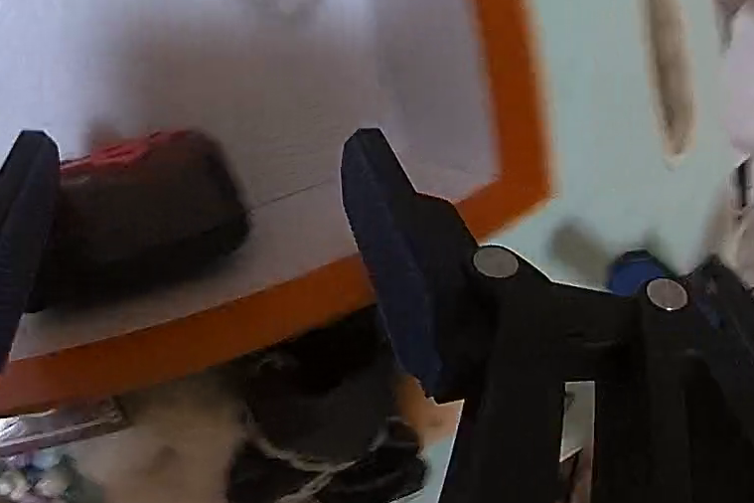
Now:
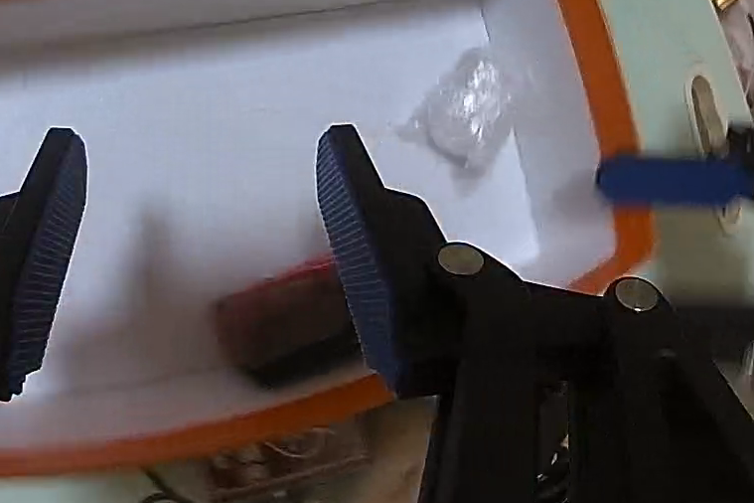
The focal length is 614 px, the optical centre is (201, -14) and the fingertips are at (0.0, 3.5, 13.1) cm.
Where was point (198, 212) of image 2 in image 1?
out of view
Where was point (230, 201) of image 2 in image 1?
out of view
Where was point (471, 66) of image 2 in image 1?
out of view
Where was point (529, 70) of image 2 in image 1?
out of view
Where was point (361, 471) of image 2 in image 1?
[112, 436]
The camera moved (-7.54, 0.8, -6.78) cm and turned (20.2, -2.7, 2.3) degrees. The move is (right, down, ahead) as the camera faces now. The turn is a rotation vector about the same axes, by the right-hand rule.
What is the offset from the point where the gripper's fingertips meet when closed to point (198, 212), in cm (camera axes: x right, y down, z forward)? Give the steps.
Same point in image 1: out of view, so can't triangulate
Estimated depth ≈ 19.9 cm
Right of the camera ≈ -0.1 cm
Down from the camera ≈ 7.7 cm
From the fingertips = (right, down, depth) - fingertips = (-0.1, 7.7, 19.9) - (0.0, 3.5, 13.1) = (-0.1, 4.2, 6.8) cm
Between the fingers? no
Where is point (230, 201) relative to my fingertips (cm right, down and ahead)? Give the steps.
Same point in image 1: out of view, so can't triangulate
Estimated depth ≈ 20.3 cm
Right of the camera ≈ 1.0 cm
Down from the camera ≈ 7.4 cm
From the fingertips = (right, down, depth) - fingertips = (1.0, 7.4, 20.3) - (0.0, 3.5, 13.1) = (1.0, 3.9, 7.2) cm
Between the fingers? no
